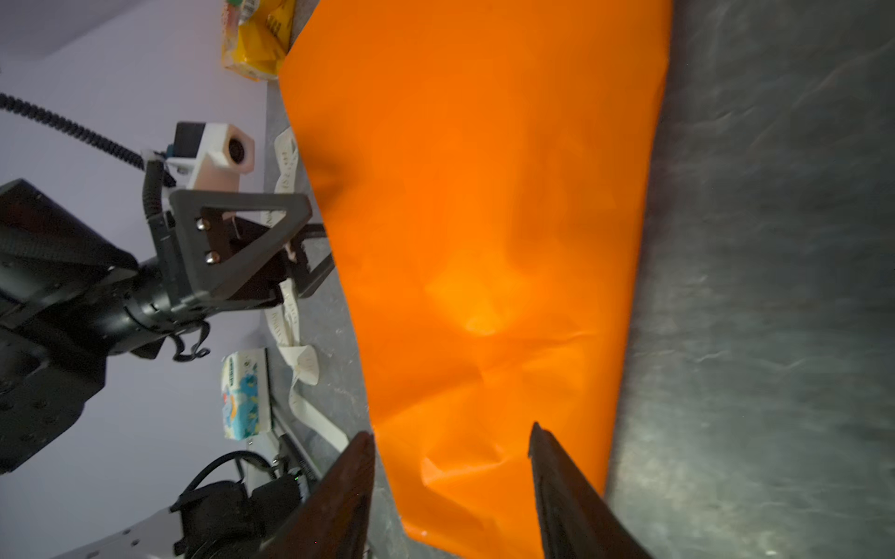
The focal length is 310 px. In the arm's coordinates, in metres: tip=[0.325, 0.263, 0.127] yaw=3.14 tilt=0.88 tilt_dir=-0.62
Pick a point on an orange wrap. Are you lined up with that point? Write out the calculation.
Orange wrap: pixel (473, 117)
Going straight down, the gripper lands at: (577, 372)
Error right in the picture ≈ -0.043 m
Error up in the picture ≈ 0.127 m
Picture right, in the arm's axes = (cos(yaw), sin(yaw)) = (cos(3.14), sin(3.14)) = (-1.000, 0.002)
Picture up, in the arm's axes = (-sin(yaw), cos(yaw)) = (-0.002, -1.000)
Move = error right · picture right + error up · picture up = -0.043 · (-1.000, 0.002) + 0.127 · (-0.002, -1.000) = (0.043, -0.127) m
Target = tip + move = (0.325, 0.263) + (0.043, -0.127) = (0.368, 0.136) m
Length of the move = √(0.043² + (-0.127)²) = 0.134 m
Lined up (within 0.02 m)? 0.134 ≥ 0.02, so no
